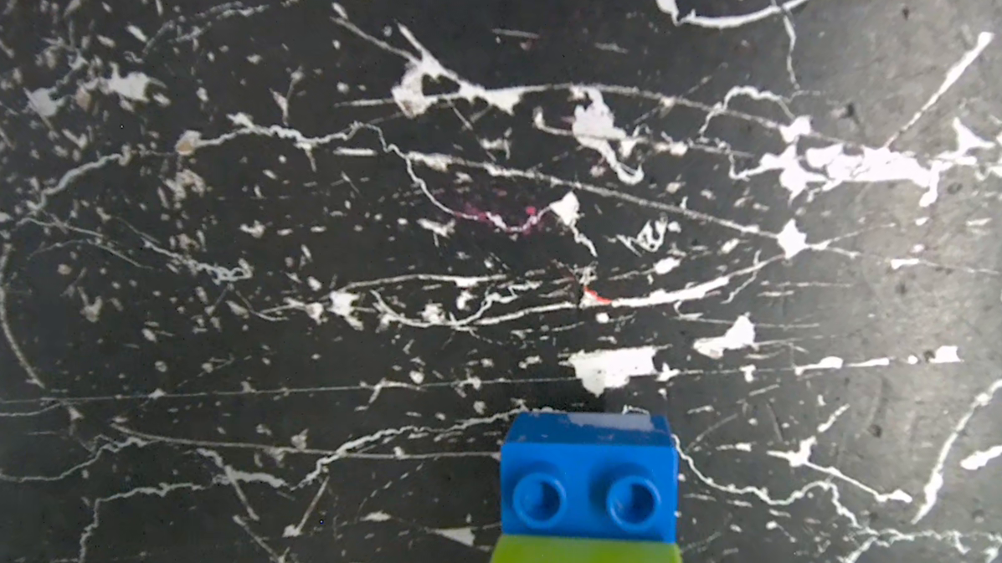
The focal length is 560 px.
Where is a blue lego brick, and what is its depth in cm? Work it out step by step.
Position in the image: (588, 467)
Opposite edges: (500, 475), (676, 478)
Apparent size = sqrt((676 - 500)**2 + (478 - 475)**2) = 176 px
Actual size ~ 3.1 cm
Distance from the camera = focal length * actual size / apparent size = 560 * 3.1 / 176 = 9.9 cm
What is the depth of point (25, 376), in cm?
14.3
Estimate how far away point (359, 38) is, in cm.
12.5
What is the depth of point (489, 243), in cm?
13.1
